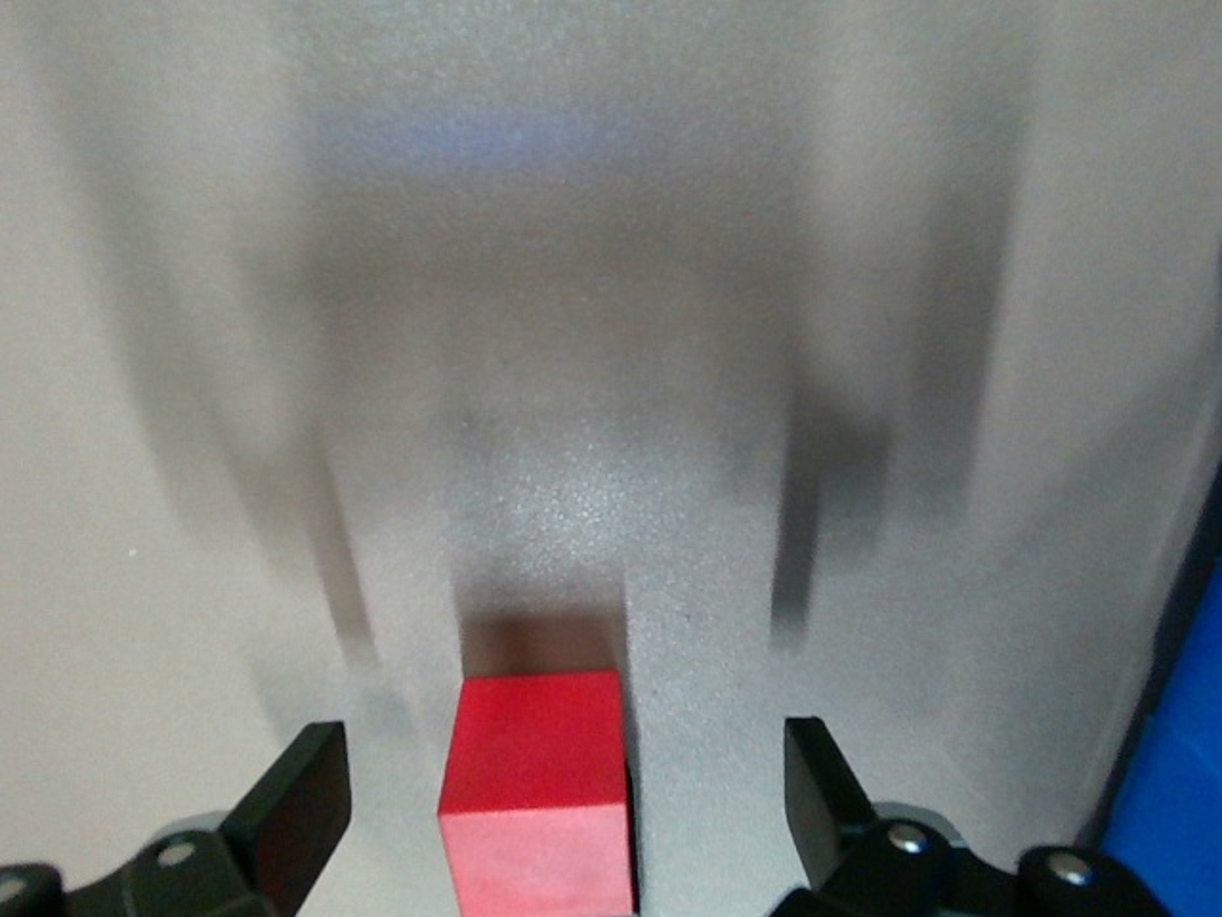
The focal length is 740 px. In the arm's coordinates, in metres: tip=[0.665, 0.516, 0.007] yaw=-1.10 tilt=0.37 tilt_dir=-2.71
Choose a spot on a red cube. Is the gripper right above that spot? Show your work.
Red cube: at (537, 784)
Spot straight below the gripper: (566, 730)
Offset right in the picture ≈ -0.003 m
Offset up in the picture ≈ 0.013 m, after correcting for the viewing angle (in raw pixels, the point is below the landing spot)
Picture right, in the arm's axes = (cos(yaw), sin(yaw)) = (cos(-1.10), sin(-1.10)) = (0.454, -0.891)
Picture up, in the arm's axes = (-sin(yaw), cos(yaw)) = (0.891, 0.454)
Move = offset right × picture right + offset up × picture up = -0.003 × (0.454, -0.891) + 0.013 × (0.891, 0.454) = (0.010, 0.009) m
New position = tip + move = (0.665, 0.516) + (0.010, 0.009) = (0.675, 0.525) m
Length of the move = √(0.010² + 0.009²) = 0.013 m
Lined up (within 0.02 m)? 0.013 < 0.02, so yes
